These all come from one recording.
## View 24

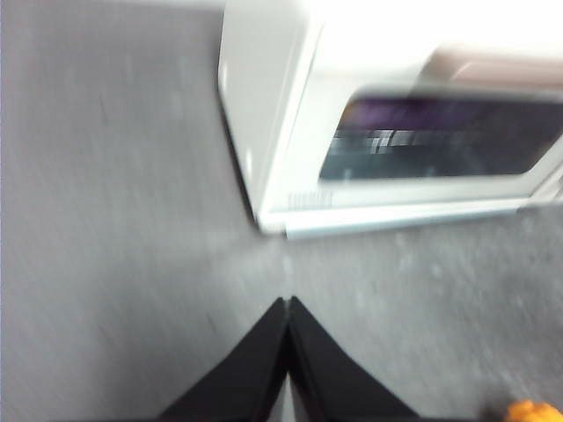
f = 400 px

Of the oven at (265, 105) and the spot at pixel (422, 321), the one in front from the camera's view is the oven at (265, 105).
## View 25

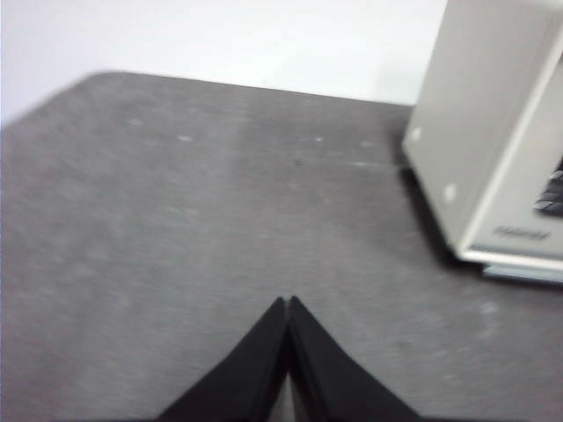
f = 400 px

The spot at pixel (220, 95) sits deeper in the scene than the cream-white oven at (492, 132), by 369 millimetres.
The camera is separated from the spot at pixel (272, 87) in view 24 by 274 millimetres.
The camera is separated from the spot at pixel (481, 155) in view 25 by 295 millimetres.
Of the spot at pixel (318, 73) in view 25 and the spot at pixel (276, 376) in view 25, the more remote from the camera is the spot at pixel (318, 73) in view 25.
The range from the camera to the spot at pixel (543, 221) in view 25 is 296 millimetres.
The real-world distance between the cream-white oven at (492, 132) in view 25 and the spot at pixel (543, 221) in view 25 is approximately 79 millimetres.
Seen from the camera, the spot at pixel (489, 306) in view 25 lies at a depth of 308 millimetres.
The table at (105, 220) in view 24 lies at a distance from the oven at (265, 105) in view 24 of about 168 millimetres.
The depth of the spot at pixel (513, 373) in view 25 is 258 millimetres.
